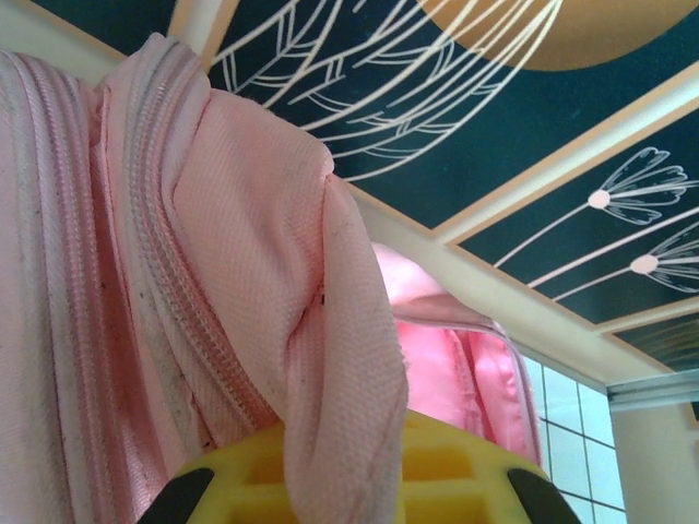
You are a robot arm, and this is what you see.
**Question:** What's farther from the viewpoint: pixel (502,62) or pixel (622,335)?
**Answer:** Pixel (622,335).

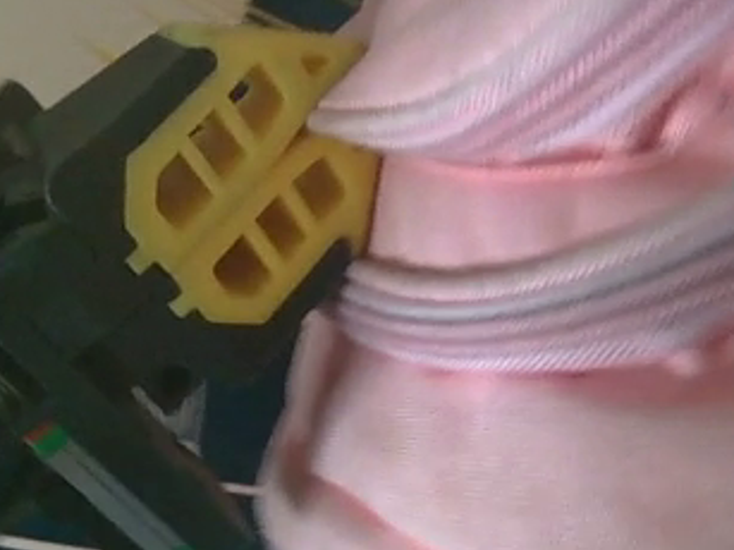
**Question:** What's farther from the viewpoint: pixel (663,223) or pixel (118,41)?
**Answer:** Pixel (118,41).

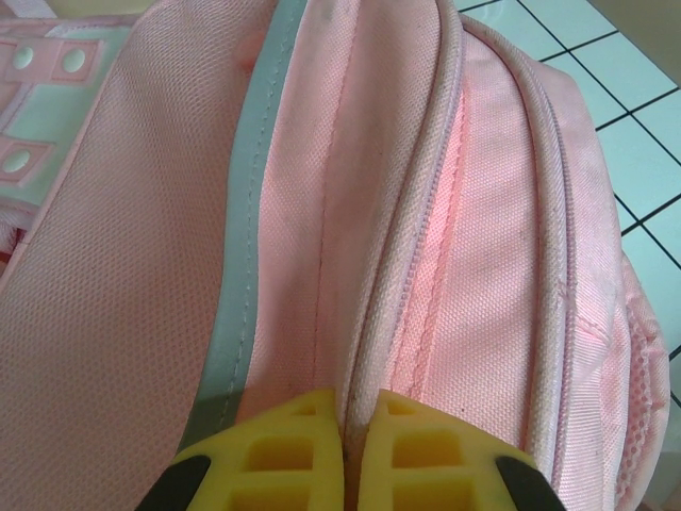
**Question:** What's farther from the viewpoint: pixel (582,445) or pixel (337,489)?
**Answer:** Pixel (582,445).

